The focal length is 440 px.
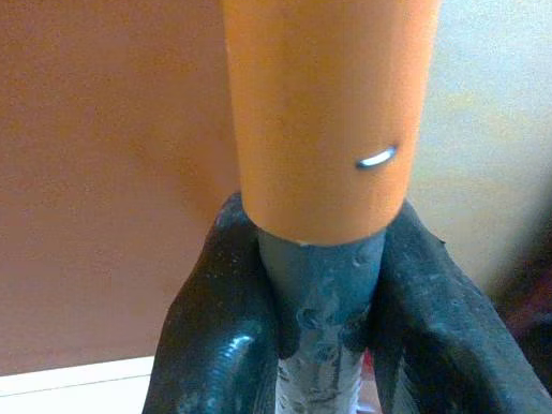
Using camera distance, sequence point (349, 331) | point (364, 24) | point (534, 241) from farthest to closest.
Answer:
point (534, 241) → point (349, 331) → point (364, 24)

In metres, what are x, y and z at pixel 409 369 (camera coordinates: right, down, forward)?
(0.019, 0.023, 0.064)

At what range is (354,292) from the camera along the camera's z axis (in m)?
0.068

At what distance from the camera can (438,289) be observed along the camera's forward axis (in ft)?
0.209

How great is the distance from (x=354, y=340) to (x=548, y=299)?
0.955m

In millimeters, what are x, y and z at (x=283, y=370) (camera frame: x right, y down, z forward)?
(1, 31, 85)

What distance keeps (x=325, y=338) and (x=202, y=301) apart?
0.024 meters

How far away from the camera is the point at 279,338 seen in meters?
0.078

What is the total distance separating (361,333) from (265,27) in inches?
2.06

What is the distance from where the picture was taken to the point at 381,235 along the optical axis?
0.064 meters

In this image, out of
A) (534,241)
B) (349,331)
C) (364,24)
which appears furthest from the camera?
(534,241)

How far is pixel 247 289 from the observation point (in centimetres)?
6.6

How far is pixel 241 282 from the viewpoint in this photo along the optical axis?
0.218 feet

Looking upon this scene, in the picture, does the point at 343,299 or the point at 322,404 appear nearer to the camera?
the point at 343,299

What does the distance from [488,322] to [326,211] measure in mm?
28

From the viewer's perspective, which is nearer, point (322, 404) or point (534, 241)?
point (322, 404)

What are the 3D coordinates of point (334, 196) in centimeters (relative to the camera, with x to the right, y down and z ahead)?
(0.8, -0.1, 5.8)

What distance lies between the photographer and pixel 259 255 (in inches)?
2.80

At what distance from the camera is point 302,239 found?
6.1cm

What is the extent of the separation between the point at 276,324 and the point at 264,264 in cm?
1.1

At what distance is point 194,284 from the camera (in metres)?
0.067

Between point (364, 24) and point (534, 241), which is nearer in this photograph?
point (364, 24)

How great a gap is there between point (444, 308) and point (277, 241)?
2.5 centimetres
